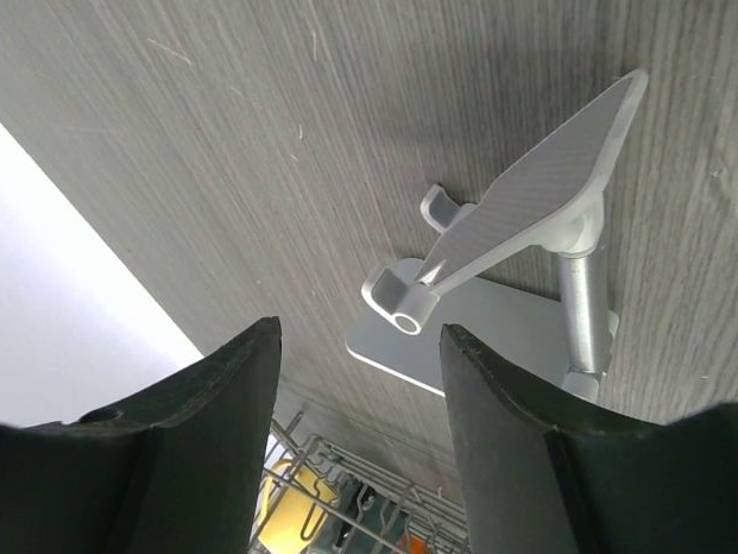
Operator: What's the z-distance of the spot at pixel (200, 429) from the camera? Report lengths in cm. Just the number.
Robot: 7.8
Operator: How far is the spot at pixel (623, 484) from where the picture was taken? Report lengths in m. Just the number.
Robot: 0.048
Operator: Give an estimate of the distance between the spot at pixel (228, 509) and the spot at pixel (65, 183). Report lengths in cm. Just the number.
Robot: 47.9
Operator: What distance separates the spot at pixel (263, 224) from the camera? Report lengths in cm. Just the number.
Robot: 30.9
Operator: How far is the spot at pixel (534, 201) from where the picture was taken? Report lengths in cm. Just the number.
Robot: 12.3
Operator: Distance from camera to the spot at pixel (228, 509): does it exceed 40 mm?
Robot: yes
